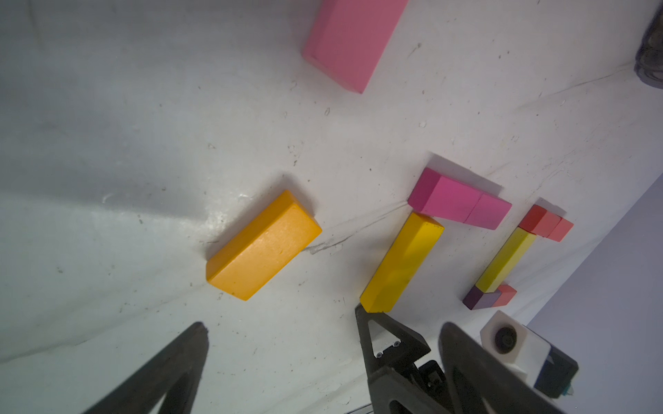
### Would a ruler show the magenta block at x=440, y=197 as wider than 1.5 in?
no

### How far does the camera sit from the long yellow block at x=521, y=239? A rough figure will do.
Looks like 11 in.

